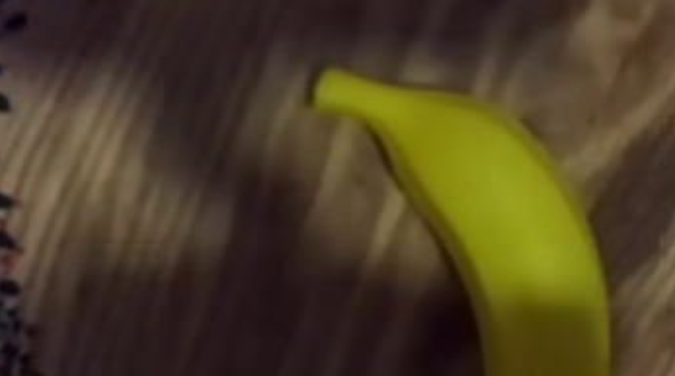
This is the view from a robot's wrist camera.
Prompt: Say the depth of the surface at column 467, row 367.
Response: Roughly 21.0cm from the viewpoint.

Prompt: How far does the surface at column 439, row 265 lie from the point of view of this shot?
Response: The surface at column 439, row 265 sits about 21.0cm away.

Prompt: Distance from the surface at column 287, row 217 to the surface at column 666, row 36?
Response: That's roughly 12.0cm.

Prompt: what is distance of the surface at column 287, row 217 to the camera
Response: It's 21.2cm away.

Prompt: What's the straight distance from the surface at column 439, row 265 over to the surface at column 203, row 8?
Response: The distance is about 10.0cm.

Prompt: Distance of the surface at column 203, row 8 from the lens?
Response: Depth: 21.2cm.

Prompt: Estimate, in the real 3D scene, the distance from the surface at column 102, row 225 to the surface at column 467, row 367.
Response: 11.4cm

